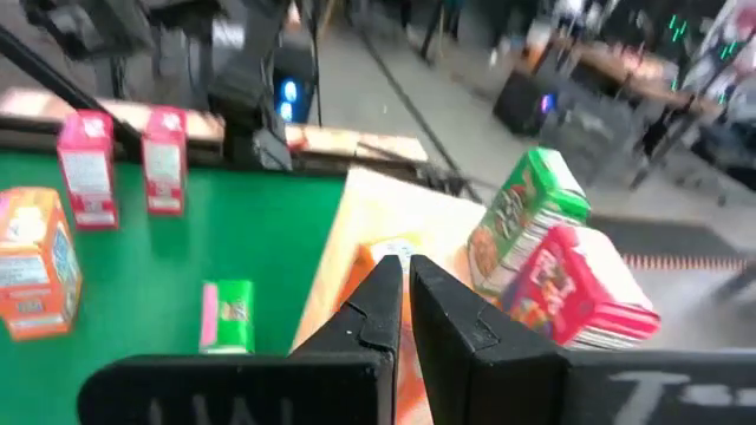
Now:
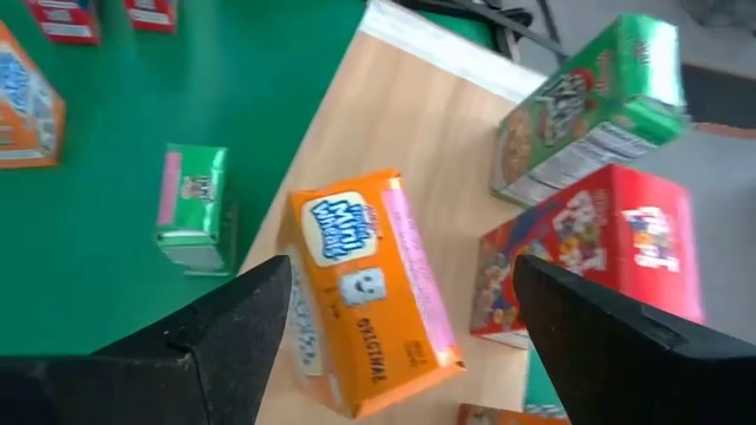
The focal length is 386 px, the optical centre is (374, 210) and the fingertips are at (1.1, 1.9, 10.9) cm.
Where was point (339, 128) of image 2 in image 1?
[347, 254]
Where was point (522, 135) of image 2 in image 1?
[487, 240]
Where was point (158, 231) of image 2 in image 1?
[203, 350]
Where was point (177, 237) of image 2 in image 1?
[221, 354]
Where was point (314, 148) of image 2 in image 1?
[330, 268]
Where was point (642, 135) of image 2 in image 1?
[567, 214]
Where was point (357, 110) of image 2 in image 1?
[358, 241]
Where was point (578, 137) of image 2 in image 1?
[526, 225]
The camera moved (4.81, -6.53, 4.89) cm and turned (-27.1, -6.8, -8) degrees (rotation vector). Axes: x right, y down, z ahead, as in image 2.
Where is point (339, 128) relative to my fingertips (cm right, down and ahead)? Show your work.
Match in image 1: (347, 254)
Lens distortion: small
With the camera's turn undone = (347, 254) rotated by (27.1, 6.8, 8) degrees = (401, 64)
Parallax in y = 64 − 128 = -64 px
Pixels from centre = 64 − 210 = -146 px
Depth = (focal length × move down − pixels from centre × move ahead) ÷ parallax = (386 × (-6.53) − (-146) × 4.89) ÷ (-64) = (-2520.58 − (-713.94)) ÷ (-64) = -1806.64 ÷ (-64) = 28.2 cm
Right of the camera = (x − centre x) × depth ÷ focal length = (339 − 374) × 28.2 ÷ 386 = -2.6 cm
Down from the camera = (y − centre y) × depth ÷ focal length = (128 − 210) × 28.2 ÷ 386 = -6.0 cm
Offset = (right, down, depth) − fingertips = (-2.6, -6.0, 28.2) − (1.1, 1.9, 10.9) = (-3.7, -7.9, 17.3) cm
Would closing now pinch that exact spot? no
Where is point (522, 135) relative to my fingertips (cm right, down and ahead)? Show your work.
Match in image 1: (487, 240)
Lens distortion: small
With the camera's turn undone = (487, 240) rotated by (27.1, 6.8, 8) degrees = (557, 68)
Parallax in y = 68 − 135 = -67 px
Pixels from centre = 68 − 210 = -142 px
Depth = (focal length × move down − pixels from centre × move ahead) ÷ parallax = (386 × (-6.53) − (-142) × 4.89) ÷ (-67) = (-2520.58 − (-694.38)) ÷ (-67) = -1826.2 ÷ (-67) = 27.3 cm
Right of the camera ≈ 10.6 cm
Down from the camera ≈ -5.4 cm
Offset = (right, down, depth) − fingertips = (10.6, -5.4, 27.3) − (1.1, 1.9, 10.9) = (9.5, -7.3, 16.4) cm
Would closing now pinch that exact spot? no
